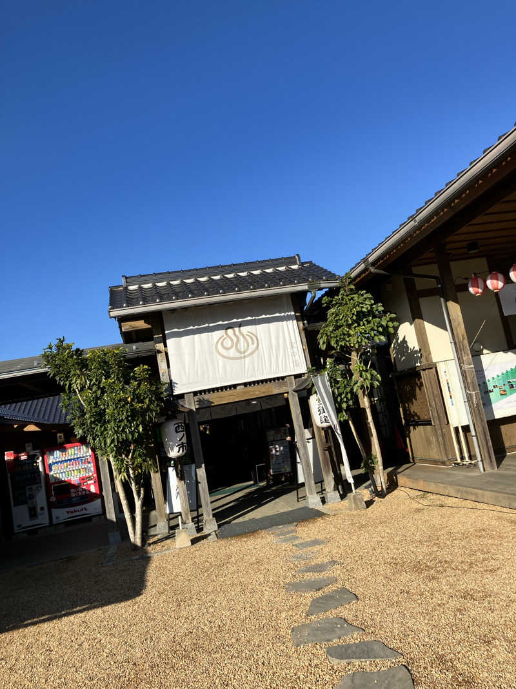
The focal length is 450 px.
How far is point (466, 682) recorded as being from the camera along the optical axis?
241 centimetres

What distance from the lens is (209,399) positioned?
327 inches

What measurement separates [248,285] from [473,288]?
12.9 feet

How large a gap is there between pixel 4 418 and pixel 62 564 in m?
3.56

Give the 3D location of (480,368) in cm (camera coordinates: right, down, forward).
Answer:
(406, 44, 820)

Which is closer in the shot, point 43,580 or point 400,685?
point 400,685

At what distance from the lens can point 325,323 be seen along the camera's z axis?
830 cm

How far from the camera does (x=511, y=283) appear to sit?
8.50m

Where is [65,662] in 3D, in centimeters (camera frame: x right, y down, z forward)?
(-161, 265, 375)

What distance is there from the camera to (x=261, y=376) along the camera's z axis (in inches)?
335

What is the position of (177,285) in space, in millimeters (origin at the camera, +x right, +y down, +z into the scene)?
(-1765, -1294, 9797)

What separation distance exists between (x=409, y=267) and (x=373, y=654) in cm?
661

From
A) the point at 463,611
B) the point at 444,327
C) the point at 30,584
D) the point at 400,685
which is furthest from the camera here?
the point at 444,327

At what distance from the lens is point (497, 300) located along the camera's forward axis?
887 cm

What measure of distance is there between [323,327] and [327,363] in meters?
0.71

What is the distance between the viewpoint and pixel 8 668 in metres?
3.88

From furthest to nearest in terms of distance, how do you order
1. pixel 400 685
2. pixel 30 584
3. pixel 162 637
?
pixel 30 584 > pixel 162 637 > pixel 400 685

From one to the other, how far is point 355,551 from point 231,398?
384cm

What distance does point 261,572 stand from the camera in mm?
5145

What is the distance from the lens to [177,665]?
3.29 metres

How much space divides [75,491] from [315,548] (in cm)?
762

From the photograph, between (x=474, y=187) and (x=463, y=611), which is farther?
(x=474, y=187)

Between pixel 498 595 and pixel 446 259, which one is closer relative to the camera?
pixel 498 595
